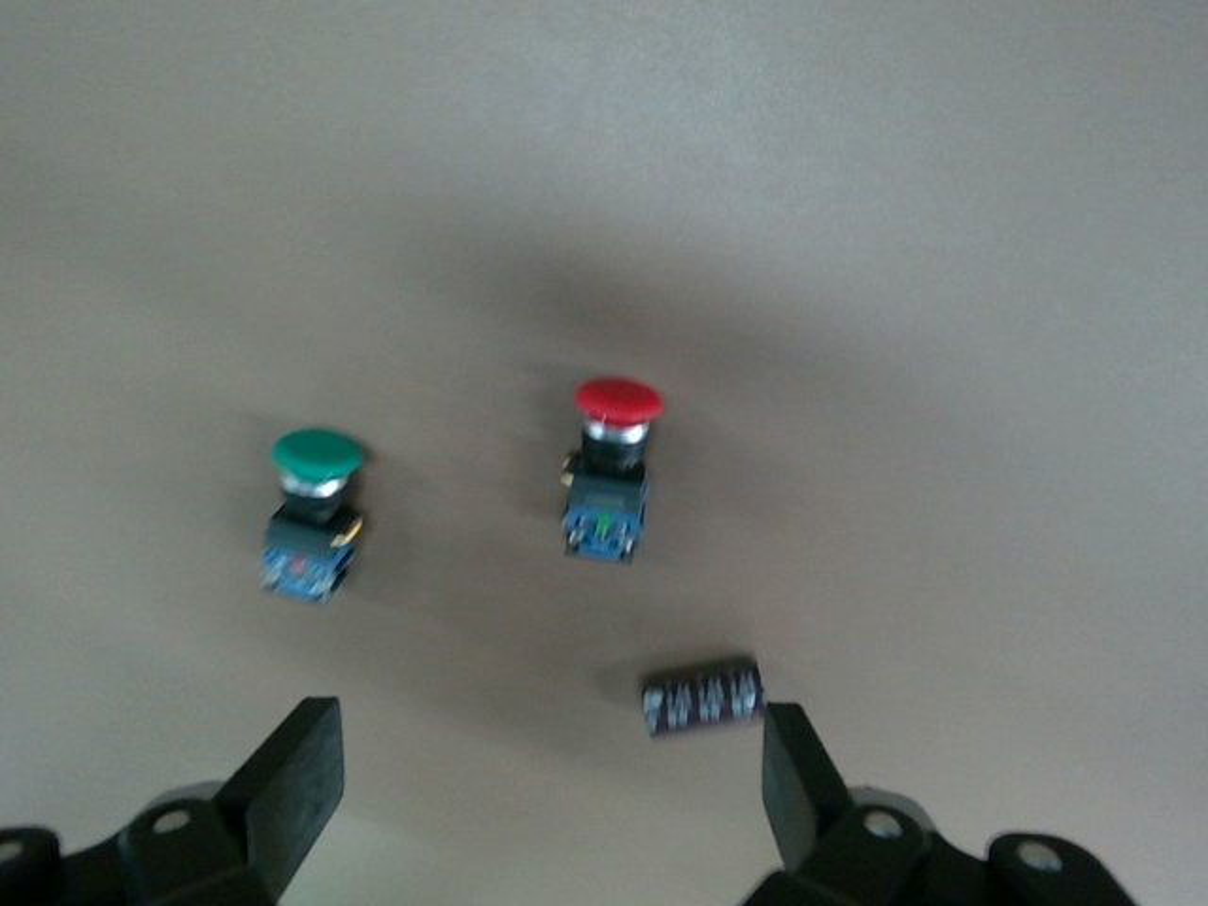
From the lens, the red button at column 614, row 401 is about 12.4 in away.
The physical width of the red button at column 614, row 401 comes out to 1.5 in.
